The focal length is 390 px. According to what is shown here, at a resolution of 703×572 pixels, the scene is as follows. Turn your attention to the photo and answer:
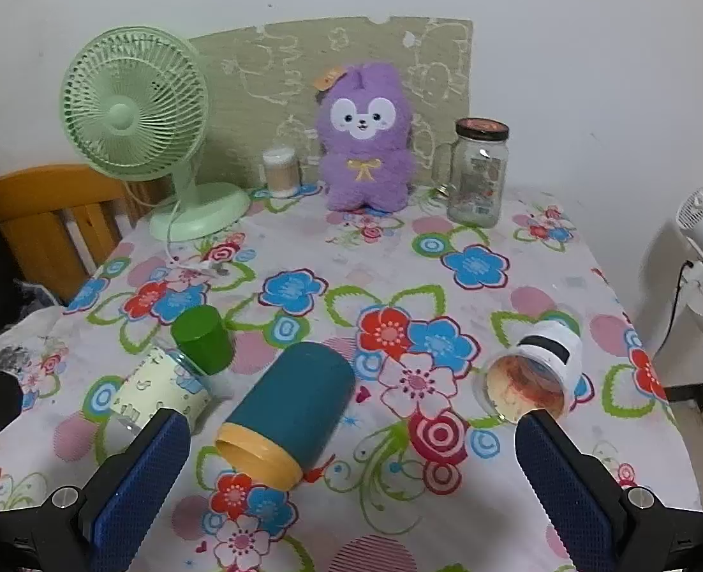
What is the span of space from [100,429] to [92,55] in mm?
428

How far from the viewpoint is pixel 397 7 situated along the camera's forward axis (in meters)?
0.475

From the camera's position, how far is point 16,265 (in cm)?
77.6

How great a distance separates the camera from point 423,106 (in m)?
0.569

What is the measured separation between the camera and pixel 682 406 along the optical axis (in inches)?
38.16

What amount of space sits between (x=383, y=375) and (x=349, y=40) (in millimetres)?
485

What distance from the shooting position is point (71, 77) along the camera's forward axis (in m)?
0.355

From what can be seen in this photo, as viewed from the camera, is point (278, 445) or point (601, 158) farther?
point (601, 158)

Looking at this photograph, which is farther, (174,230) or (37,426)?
(174,230)

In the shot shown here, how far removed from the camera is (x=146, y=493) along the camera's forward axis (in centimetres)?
7.6

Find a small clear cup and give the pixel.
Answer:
(537, 375)

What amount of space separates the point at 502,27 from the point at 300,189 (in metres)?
0.432

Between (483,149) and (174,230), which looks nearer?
(483,149)

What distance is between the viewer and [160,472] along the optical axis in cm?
8.4

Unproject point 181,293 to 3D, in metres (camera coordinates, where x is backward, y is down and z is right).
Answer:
(-0.446, 0.008, -0.206)

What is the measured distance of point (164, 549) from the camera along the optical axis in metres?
0.213

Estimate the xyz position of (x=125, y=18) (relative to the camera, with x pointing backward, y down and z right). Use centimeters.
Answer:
(-47.8, -46.7, -38.8)

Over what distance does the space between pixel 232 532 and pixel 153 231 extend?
48.4 centimetres
